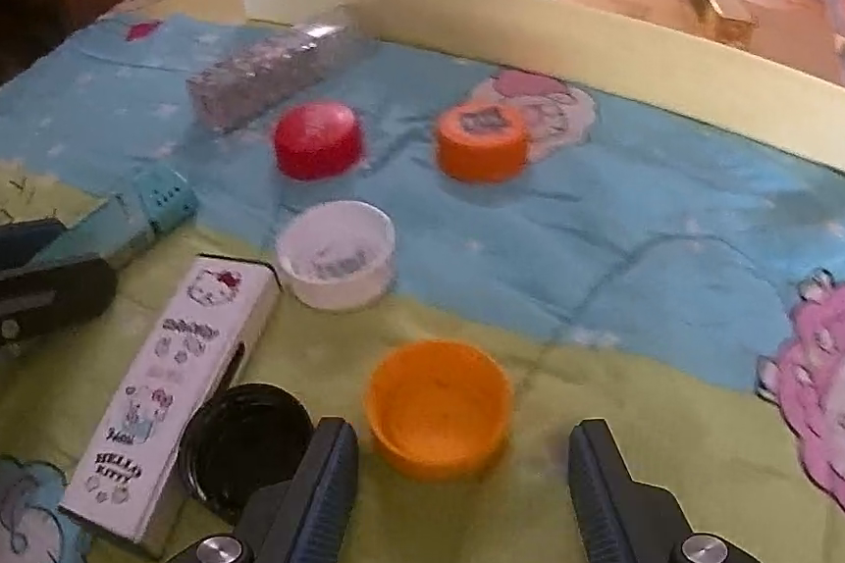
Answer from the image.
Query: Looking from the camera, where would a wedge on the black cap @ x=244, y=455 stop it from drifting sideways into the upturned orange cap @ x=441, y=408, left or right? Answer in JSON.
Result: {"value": "right"}
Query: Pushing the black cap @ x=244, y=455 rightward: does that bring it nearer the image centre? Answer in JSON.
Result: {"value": "yes"}
